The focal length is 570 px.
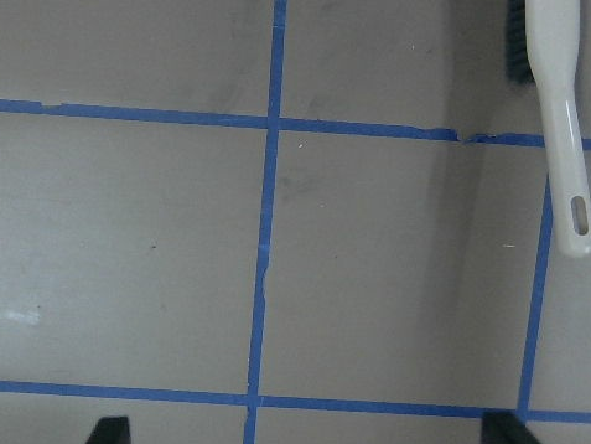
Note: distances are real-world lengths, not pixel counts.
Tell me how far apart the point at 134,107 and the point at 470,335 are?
0.346 meters

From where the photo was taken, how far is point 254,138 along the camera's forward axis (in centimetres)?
47.4

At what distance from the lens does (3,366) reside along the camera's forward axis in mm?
482

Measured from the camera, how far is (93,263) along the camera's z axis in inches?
18.78

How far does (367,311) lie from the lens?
1.638ft

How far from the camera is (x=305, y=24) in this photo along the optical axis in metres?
0.466

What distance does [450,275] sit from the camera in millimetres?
501

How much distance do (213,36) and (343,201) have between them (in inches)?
6.81

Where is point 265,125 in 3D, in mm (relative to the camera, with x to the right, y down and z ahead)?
(-25, -80, 473)

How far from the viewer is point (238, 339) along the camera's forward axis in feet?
1.622

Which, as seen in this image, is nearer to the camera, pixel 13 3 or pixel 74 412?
pixel 13 3

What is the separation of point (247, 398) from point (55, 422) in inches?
6.66

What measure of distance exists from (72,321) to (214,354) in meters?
0.125

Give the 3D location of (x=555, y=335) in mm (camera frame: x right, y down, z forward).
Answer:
(227, 99, 514)

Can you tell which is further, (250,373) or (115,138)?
(250,373)

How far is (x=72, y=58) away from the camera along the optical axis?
0.455 m

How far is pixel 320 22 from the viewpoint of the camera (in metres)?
0.466

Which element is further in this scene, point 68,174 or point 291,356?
point 291,356

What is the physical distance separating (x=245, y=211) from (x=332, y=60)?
5.66 inches

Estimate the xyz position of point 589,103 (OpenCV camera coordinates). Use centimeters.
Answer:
(24.6, -9.9, 49.1)

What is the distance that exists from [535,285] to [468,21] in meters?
0.231
